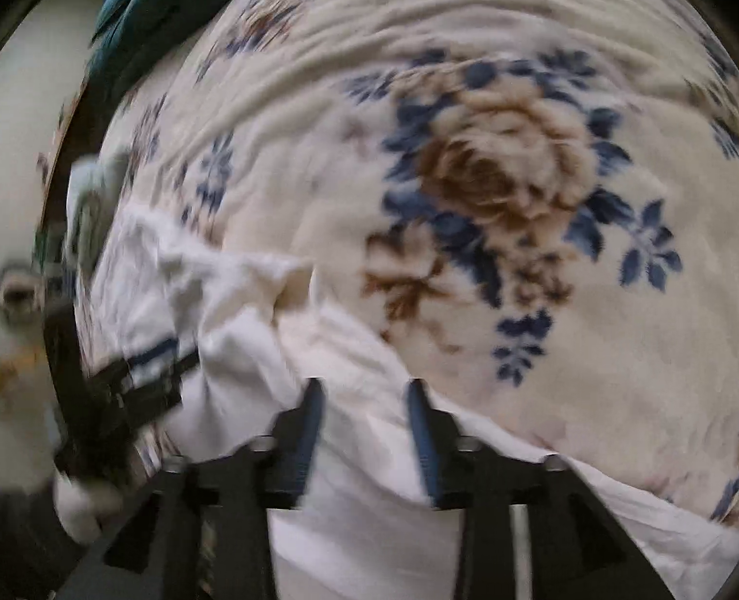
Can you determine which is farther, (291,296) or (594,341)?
(291,296)

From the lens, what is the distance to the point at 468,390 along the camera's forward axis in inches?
6.35

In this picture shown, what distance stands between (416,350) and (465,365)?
30 millimetres

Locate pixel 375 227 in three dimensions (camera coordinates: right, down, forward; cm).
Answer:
(0.4, -4.6, 18.5)

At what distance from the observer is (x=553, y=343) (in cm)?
13.9

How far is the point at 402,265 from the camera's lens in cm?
17.8

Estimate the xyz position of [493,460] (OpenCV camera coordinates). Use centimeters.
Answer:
(3.6, 4.7, 7.2)

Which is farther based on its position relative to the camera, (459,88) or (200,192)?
(200,192)

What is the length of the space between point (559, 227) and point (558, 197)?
0.058ft

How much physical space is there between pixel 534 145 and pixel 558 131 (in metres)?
0.020

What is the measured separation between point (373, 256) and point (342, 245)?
24 mm

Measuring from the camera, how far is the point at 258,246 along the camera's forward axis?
227mm

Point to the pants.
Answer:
(250, 330)

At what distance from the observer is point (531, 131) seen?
13.6 cm

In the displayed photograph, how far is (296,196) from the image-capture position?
8.24 inches

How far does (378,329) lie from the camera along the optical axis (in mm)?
184

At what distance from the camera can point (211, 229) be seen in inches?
10.12
